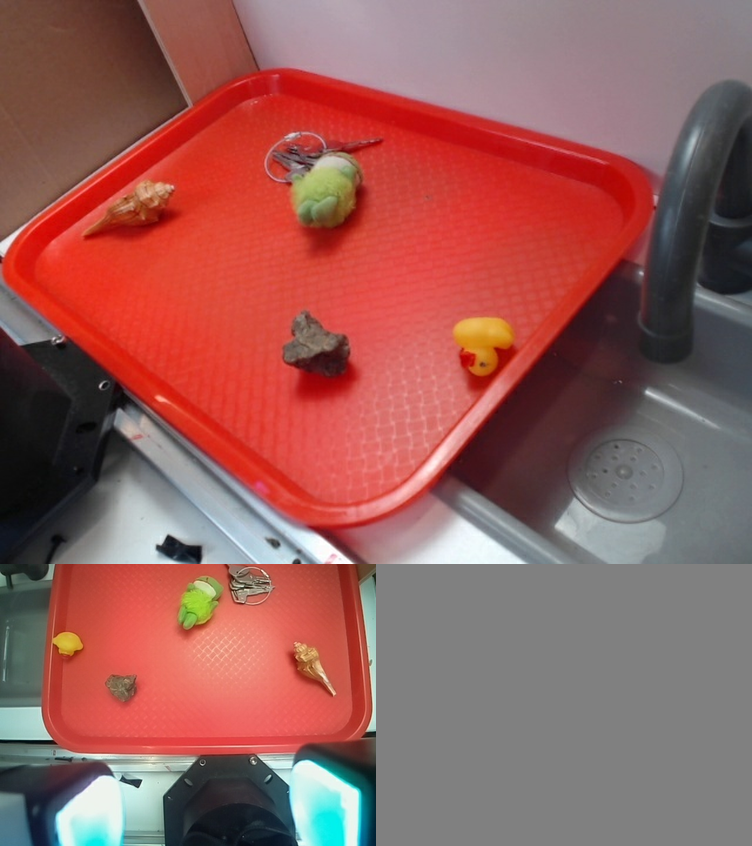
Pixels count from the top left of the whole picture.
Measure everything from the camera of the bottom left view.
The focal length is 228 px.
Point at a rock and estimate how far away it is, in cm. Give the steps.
Pixel: (122, 687)
Edge pixels: (107, 688), (136, 688)
Apparent size = 136 − 107 = 29 px
True size ≈ 3.2 cm
Depth = focal length × true size ÷ apparent size = 228 × 3.2 ÷ 29 = 25.2 cm
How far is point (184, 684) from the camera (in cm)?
28.8
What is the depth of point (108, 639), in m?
0.291
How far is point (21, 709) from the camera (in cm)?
28.5
